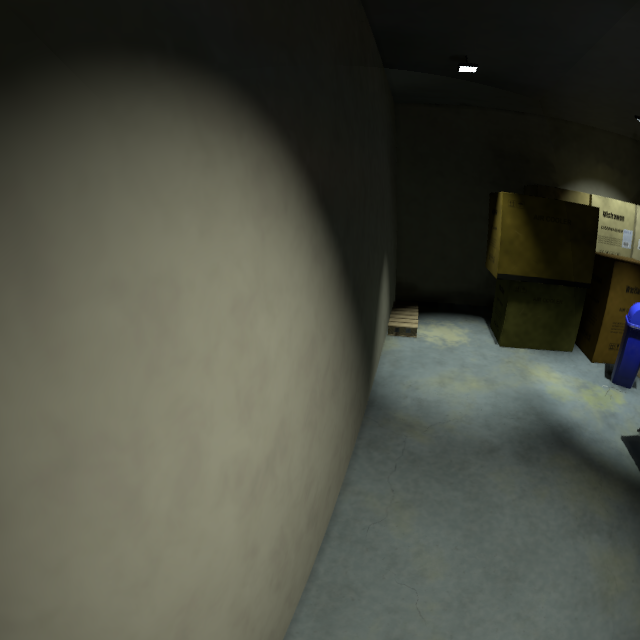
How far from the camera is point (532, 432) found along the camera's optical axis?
2148 millimetres

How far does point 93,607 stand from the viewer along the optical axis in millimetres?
228

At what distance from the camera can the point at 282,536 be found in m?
0.910

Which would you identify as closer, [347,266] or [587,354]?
[347,266]

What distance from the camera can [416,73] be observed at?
9.667 ft

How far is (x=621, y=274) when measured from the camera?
254.2cm

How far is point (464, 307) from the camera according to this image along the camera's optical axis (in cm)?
497.2

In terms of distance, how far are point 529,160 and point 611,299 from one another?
2593 millimetres

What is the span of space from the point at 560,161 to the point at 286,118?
535.1 cm

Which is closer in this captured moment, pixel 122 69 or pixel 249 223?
pixel 122 69

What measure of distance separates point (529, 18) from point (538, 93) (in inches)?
78.21

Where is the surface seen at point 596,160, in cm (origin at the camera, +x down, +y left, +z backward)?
(-261.6, -453.4, -348.4)

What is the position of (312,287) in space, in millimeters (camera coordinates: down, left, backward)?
(-104, 24, -1034)

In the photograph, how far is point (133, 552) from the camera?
12.76 inches

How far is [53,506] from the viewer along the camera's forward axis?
22.2 centimetres

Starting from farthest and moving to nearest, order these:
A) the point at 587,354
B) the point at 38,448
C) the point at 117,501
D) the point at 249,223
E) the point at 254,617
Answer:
the point at 587,354 → the point at 254,617 → the point at 249,223 → the point at 117,501 → the point at 38,448

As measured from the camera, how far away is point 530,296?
326.5 cm

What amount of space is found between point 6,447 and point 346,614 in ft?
5.297

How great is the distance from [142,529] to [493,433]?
255.7 centimetres

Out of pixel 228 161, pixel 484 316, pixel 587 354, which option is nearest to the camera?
pixel 228 161

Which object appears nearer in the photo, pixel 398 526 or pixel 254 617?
pixel 254 617

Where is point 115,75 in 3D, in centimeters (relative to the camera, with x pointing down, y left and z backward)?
(-28.6, 23.9, -24.9)

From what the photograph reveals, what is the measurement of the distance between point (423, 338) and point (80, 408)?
399.1 centimetres
